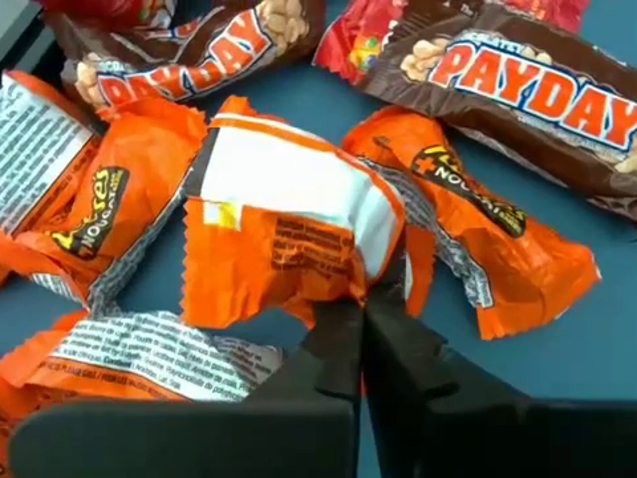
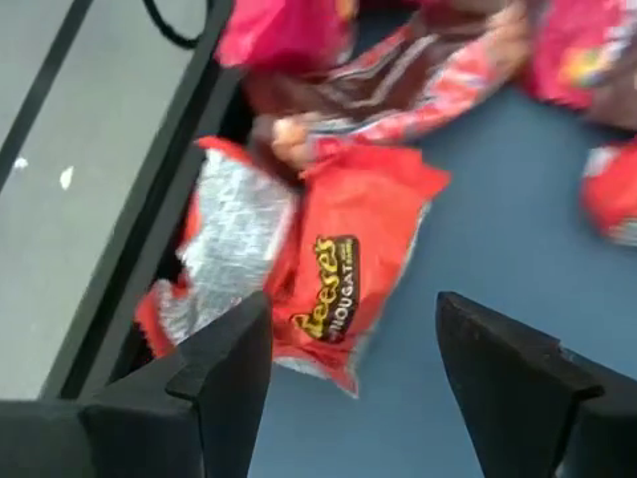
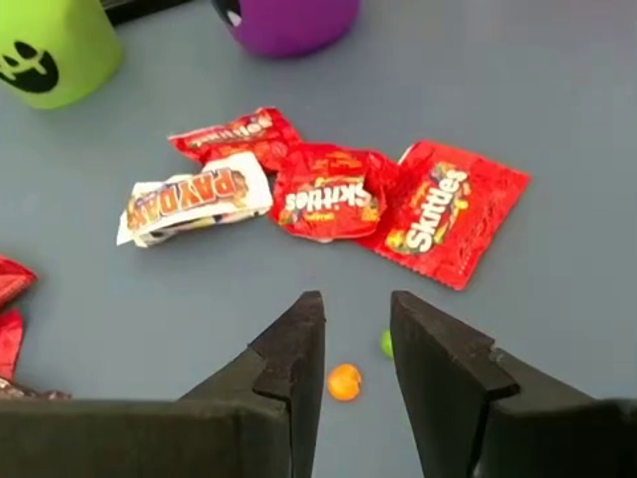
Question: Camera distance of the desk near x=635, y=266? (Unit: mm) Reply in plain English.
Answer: The estimated depth of the desk near x=635, y=266 from the camera is 202 mm.

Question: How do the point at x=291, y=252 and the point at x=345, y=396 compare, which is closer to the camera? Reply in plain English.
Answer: From the camera's viewpoint, the closer of the point at x=291, y=252 and the point at x=345, y=396 is the point at x=345, y=396.

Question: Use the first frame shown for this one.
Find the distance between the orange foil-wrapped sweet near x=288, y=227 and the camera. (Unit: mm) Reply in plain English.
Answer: The camera is separated from the orange foil-wrapped sweet near x=288, y=227 by 85 mm.

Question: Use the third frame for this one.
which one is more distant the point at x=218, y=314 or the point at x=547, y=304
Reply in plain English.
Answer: Checking the point at x=218, y=314 against the point at x=547, y=304, the farther from the camera turns out to be the point at x=218, y=314.

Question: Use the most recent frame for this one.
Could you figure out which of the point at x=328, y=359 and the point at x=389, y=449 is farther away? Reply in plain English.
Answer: Ranking the point at x=328, y=359 and the point at x=389, y=449 by depth, the farther comes out as the point at x=328, y=359.

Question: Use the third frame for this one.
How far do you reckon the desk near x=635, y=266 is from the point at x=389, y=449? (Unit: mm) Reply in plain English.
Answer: The straight-line distance between the desk near x=635, y=266 and the point at x=389, y=449 is 144 mm.

